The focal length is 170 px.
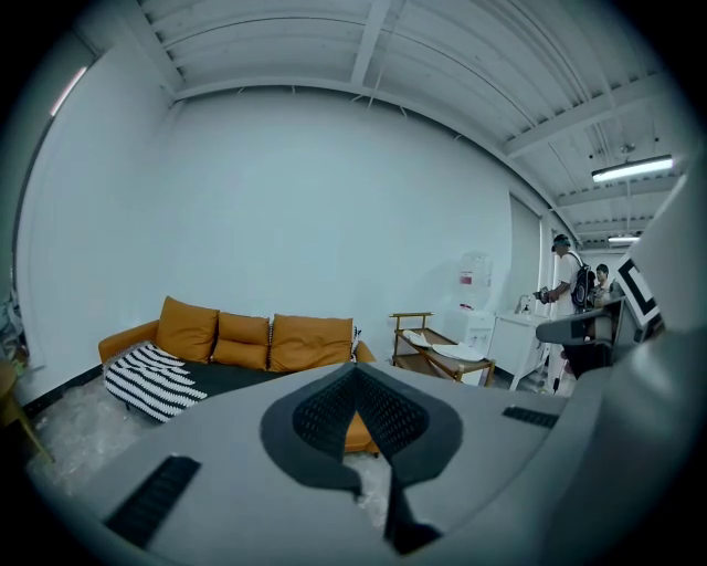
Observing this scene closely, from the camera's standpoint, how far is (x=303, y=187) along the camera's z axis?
42.86 inches

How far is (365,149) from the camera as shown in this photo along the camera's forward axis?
1.158 metres

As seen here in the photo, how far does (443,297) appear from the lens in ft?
4.490

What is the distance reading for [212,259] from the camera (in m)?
0.983

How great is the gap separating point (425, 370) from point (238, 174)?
1983mm

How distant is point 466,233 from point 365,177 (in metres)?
1.076

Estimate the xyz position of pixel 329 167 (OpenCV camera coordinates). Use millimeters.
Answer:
(-180, -866, 1115)

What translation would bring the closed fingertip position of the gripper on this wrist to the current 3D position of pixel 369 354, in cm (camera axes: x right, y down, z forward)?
(9.4, 41.5, 91.2)

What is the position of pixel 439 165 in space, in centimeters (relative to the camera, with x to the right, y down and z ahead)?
(81.4, -111.1, 129.9)

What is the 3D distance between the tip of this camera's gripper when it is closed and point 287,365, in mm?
1007

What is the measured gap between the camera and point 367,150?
1.162 meters

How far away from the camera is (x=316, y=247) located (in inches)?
44.81

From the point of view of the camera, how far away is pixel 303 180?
1.085m

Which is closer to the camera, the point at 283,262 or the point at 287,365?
the point at 287,365

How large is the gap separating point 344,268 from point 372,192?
62.6cm

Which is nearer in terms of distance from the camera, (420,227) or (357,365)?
(357,365)

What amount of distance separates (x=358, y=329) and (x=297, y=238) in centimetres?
80.6

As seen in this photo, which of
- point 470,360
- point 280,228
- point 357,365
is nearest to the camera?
point 357,365

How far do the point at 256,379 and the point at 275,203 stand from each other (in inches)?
44.60

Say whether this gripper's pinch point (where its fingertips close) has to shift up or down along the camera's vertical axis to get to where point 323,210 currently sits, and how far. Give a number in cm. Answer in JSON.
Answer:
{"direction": "up", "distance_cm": 56.2}

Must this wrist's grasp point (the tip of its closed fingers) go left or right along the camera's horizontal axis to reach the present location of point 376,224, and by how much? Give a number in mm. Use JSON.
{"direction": "right", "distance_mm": 162}

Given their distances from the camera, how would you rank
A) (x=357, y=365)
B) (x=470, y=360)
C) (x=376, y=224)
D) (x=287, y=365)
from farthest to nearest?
1. (x=376, y=224)
2. (x=287, y=365)
3. (x=470, y=360)
4. (x=357, y=365)

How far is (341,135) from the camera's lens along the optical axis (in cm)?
111.2

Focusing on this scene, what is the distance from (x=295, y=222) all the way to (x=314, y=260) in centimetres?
29.8

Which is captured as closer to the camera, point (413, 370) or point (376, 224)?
point (413, 370)

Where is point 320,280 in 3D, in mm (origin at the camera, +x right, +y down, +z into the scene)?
(-230, -10, 1160)

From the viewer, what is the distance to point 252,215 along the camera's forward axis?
1.029 m
